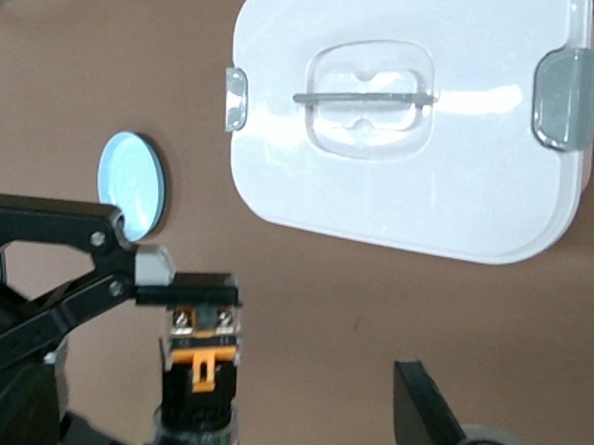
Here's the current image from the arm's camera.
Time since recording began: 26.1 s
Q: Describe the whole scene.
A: A white container with a clear lid and grey side clips sits at the top right of a brown surface. A small light blue round object lies to its left. Black gripper parts, one with an orange piece, reach in from the bottom and left edges.
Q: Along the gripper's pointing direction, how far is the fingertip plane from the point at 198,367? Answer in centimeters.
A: 6.3
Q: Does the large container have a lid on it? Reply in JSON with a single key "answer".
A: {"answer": "yes"}
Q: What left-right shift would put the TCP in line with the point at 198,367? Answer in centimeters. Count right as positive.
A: -1.5
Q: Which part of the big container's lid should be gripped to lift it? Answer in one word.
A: Handle
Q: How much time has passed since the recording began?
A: 26.1 seconds have passed since the recording began.
